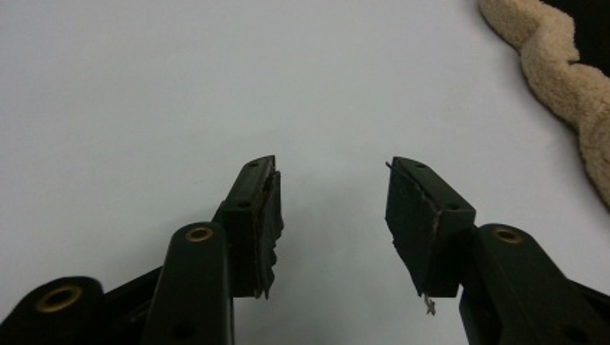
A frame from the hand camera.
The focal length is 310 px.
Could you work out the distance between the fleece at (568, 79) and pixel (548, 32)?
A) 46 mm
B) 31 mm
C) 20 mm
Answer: A) 46 mm
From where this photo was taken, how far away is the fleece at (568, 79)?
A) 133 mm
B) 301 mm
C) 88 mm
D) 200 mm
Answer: D) 200 mm
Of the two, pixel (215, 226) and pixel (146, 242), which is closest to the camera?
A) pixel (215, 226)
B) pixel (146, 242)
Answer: A) pixel (215, 226)
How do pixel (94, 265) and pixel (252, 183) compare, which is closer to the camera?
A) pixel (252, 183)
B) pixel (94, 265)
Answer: A) pixel (252, 183)
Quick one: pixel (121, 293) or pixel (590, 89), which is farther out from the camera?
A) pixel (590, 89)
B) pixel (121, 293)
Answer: A) pixel (590, 89)
